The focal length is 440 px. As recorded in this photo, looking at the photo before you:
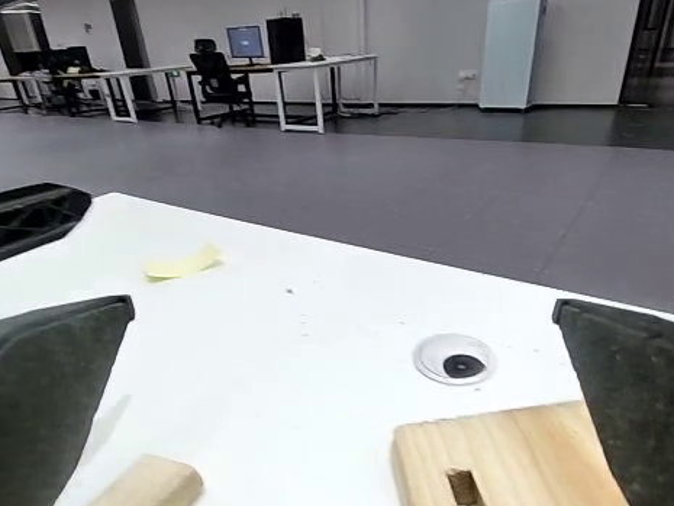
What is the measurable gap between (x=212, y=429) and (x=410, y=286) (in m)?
0.233

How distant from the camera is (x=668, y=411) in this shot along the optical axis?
0.205ft

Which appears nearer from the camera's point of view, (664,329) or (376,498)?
(664,329)

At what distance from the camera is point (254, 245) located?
22.22 inches

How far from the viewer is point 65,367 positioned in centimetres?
7.5

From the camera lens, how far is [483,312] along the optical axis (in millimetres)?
386

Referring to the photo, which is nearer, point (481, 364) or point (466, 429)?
point (466, 429)

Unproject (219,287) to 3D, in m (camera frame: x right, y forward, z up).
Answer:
(-0.125, 0.470, -0.038)

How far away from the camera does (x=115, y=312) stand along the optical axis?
92 mm

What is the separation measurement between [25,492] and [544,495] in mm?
213

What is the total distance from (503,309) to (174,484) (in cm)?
29.4

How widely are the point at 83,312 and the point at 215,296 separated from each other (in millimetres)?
382

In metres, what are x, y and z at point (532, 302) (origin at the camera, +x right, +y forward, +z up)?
(0.178, 0.393, -0.045)

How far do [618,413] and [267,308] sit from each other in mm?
370

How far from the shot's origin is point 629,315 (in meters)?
0.075

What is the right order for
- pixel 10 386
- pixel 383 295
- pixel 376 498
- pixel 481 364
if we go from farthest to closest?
1. pixel 383 295
2. pixel 481 364
3. pixel 376 498
4. pixel 10 386

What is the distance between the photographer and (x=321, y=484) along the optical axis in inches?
9.56

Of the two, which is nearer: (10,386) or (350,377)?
(10,386)

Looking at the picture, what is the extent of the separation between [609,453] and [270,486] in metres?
0.214

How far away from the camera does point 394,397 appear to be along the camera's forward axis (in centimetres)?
30.2

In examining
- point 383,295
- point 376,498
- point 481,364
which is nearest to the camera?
point 376,498

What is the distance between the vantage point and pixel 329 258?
0.514 metres

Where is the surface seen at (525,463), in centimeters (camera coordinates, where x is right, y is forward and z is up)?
(9.5, 21.4, -10.6)
